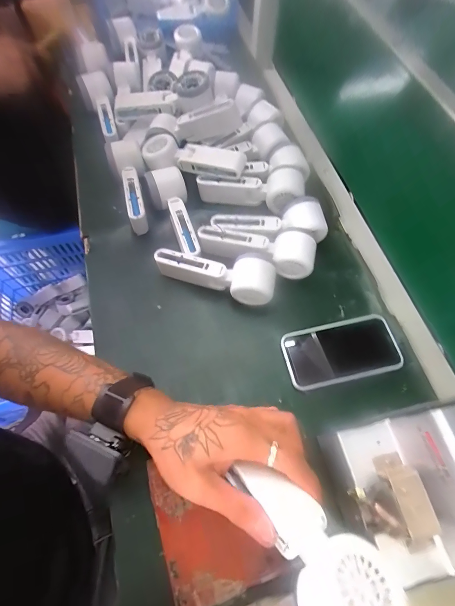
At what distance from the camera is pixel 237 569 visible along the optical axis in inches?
10.94

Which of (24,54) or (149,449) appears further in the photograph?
(24,54)

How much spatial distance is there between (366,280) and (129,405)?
36.2cm

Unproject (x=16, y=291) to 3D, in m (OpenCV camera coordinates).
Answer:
(-0.664, -0.037, 0.976)

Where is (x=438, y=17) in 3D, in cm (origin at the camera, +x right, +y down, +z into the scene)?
(61.0, -82.4, 89.5)

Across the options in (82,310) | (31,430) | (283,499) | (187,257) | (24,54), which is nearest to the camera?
(283,499)

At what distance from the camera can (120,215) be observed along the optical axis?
493mm

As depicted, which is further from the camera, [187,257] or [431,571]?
[187,257]

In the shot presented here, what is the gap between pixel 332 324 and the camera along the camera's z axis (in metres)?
0.418

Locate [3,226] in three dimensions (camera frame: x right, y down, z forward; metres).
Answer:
(-0.568, -0.193, 0.784)

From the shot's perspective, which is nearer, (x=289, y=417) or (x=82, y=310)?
(x=289, y=417)

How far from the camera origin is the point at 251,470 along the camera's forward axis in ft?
0.855

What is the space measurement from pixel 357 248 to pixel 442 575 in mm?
378

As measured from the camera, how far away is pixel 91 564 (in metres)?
0.393

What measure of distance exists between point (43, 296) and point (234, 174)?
0.786m

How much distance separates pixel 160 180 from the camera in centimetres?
47.1

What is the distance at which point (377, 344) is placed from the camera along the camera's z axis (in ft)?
1.321

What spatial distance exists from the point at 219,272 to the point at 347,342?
0.191m

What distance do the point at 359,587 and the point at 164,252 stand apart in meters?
0.379

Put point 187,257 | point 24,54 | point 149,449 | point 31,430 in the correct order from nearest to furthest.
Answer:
point 149,449 < point 187,257 < point 31,430 < point 24,54

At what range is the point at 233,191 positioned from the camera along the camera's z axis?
1.550ft

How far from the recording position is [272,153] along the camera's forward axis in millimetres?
496

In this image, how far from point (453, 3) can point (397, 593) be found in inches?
52.26
